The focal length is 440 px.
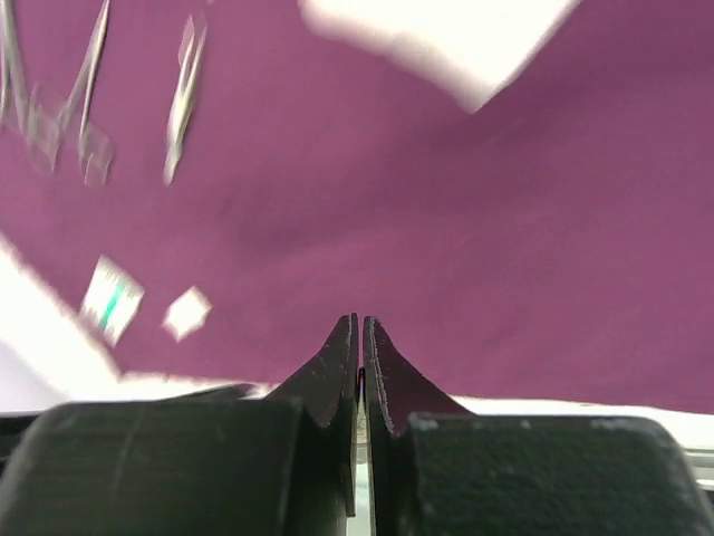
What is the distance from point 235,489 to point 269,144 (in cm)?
24.0

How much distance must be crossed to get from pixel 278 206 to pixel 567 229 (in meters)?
0.165

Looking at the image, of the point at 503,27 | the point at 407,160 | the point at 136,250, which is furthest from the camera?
the point at 136,250

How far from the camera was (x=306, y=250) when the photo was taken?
287mm

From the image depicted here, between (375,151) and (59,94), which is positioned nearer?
(375,151)

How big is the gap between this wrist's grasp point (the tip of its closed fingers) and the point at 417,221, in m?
0.108

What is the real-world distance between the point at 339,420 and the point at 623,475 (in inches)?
1.76

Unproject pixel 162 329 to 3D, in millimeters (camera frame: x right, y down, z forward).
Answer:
(-197, 53, 423)

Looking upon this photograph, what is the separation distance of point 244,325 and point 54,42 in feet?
0.745

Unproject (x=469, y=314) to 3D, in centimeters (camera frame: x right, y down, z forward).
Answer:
(6.3, 2.4, 26.8)

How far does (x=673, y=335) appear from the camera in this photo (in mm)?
224

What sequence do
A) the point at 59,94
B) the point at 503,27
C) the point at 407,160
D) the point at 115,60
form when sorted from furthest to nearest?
the point at 59,94 → the point at 115,60 → the point at 407,160 → the point at 503,27

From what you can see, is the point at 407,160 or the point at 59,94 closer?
the point at 407,160

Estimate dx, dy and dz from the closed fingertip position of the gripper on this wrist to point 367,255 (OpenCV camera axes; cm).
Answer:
(0.2, -3.0, 12.1)

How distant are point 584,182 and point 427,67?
8.7 centimetres

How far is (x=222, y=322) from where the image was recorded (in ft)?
1.229

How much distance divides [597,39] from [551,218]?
3.08 inches

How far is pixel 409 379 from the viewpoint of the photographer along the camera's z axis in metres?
0.091

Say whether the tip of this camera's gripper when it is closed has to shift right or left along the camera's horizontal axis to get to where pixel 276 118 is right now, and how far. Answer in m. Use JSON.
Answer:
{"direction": "left", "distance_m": 0.047}

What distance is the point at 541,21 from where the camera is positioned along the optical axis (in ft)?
0.541

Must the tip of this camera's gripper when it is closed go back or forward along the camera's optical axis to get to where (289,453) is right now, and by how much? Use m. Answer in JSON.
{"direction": "back", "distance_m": 0.113}

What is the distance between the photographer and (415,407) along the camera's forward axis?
7.6 centimetres

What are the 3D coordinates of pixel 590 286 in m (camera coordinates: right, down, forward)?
(0.116, 0.006, 0.225)

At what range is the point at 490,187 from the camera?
21.4cm

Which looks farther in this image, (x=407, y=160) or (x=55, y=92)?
(x=55, y=92)

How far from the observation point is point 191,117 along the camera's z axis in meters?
0.257

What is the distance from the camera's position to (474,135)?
202 millimetres
